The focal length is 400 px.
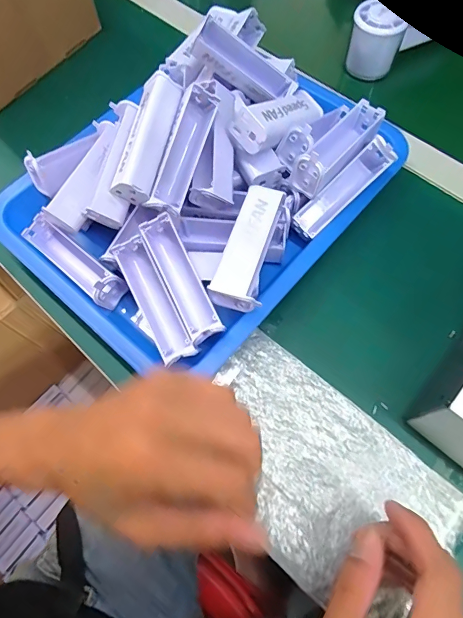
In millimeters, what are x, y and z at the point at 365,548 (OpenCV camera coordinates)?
(75, 134, 221)

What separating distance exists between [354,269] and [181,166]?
0.18 m

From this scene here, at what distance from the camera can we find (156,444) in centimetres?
19.3

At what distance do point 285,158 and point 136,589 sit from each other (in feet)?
1.47

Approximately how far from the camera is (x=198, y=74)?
39.3 cm

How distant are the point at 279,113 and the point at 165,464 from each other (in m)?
0.29

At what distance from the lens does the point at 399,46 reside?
0.45 meters

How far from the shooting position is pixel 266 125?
1.048 feet

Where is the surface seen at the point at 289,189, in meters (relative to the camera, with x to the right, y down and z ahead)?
(0.052, -0.107, 0.355)

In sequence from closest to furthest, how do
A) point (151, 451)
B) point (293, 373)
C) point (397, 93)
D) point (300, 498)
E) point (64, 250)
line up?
point (151, 451) < point (300, 498) < point (293, 373) < point (64, 250) < point (397, 93)

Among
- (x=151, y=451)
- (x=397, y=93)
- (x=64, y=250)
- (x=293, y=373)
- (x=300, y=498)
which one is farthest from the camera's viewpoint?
(x=397, y=93)

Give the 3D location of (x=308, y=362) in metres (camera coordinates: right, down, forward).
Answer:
(0.068, 0.047, 0.348)

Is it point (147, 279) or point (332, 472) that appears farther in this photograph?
point (147, 279)

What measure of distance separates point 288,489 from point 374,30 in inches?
18.24

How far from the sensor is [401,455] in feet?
0.97

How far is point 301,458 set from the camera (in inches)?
11.69

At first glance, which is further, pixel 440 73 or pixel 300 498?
pixel 440 73

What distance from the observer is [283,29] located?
0.94 meters

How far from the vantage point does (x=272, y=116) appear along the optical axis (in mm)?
330

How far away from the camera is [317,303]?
1.163 ft

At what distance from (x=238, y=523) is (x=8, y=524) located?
892 mm

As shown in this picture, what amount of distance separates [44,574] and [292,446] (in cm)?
33.0

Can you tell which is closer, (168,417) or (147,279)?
(168,417)
